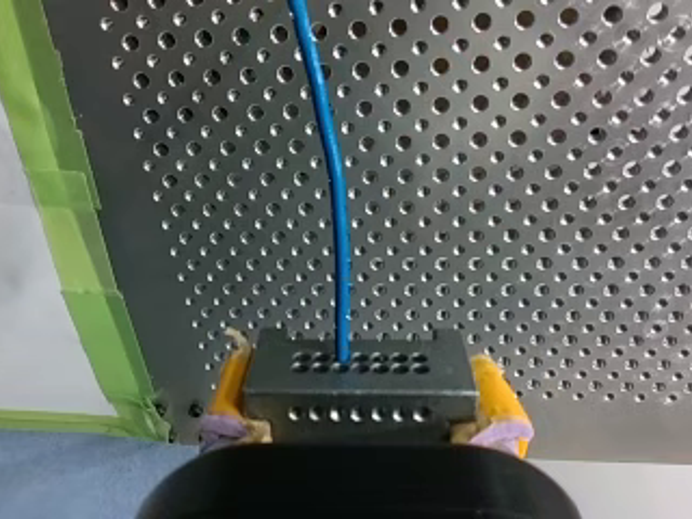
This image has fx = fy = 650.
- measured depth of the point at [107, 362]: 19.2in
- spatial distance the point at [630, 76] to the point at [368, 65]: 5.1in
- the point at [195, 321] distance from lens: 17.9in
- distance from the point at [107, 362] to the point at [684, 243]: 15.7in
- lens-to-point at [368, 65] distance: 13.2in
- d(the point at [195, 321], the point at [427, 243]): 6.9in
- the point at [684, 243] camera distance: 14.6in
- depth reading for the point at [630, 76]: 12.8in
